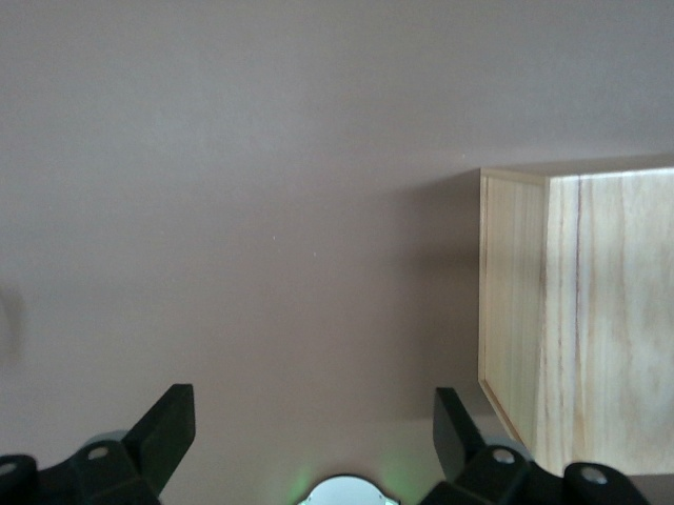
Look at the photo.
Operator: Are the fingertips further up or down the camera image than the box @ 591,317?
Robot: down
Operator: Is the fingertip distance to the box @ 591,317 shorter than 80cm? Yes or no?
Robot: yes
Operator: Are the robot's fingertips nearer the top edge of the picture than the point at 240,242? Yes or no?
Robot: no
